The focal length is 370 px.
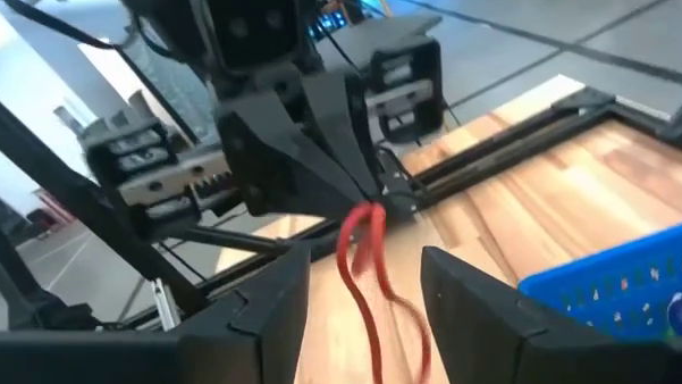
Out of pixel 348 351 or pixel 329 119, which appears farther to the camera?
pixel 348 351

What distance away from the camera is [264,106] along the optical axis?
162 mm

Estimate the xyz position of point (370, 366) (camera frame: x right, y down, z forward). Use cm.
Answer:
(3.3, 19.7, 41.3)

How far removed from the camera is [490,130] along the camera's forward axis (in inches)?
25.58

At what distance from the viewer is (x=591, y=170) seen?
476mm

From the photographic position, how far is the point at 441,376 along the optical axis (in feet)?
1.20

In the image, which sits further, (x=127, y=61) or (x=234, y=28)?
(x=127, y=61)

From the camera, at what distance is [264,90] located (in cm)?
18.3

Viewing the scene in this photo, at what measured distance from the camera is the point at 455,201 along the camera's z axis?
0.56 m

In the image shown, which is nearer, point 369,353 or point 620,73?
point 369,353

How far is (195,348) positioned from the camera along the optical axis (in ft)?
0.13

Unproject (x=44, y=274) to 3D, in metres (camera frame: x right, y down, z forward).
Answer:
(-3.153, 0.876, 3.834)

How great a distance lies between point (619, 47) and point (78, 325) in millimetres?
2891

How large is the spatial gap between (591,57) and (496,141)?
89.13 inches

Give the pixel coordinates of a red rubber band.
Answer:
(381, 269)

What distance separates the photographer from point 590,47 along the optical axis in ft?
7.81

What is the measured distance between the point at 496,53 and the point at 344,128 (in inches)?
128.69

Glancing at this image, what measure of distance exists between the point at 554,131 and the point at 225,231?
1.716 ft
